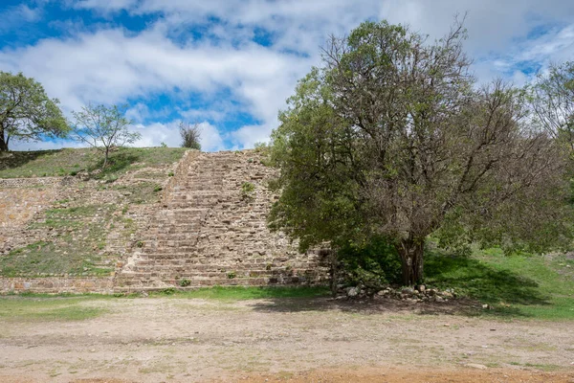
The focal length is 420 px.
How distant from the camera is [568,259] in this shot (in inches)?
612

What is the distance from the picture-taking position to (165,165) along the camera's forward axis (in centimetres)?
2680

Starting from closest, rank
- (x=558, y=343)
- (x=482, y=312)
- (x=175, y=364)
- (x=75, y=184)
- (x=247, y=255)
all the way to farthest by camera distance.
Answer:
(x=175, y=364)
(x=558, y=343)
(x=482, y=312)
(x=247, y=255)
(x=75, y=184)

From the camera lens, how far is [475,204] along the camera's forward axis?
11.6 meters

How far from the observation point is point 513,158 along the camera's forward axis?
11688mm

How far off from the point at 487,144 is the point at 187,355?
953 cm

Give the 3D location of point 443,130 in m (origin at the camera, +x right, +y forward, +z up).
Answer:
(4.36, 11.77, 1.69)

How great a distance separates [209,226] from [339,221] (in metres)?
9.31

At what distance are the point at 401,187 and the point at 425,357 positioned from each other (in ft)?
17.7

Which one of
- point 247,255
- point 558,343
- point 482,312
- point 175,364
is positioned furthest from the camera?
point 247,255

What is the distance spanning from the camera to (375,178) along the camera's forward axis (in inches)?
473

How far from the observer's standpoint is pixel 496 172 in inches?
466

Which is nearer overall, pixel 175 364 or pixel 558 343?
pixel 175 364

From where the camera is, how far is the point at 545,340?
8188mm

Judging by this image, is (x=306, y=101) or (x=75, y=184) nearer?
(x=306, y=101)

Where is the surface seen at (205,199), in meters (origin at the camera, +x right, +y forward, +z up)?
(-4.33, 22.36, -0.43)

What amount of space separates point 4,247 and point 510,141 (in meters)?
20.3

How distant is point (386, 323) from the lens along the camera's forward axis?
32.2 feet

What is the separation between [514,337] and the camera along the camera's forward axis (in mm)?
8422

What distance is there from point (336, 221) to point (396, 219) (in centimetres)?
169

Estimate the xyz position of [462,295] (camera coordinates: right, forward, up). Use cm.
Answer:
(548, 1317, -324)

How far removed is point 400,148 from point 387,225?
7.88 feet
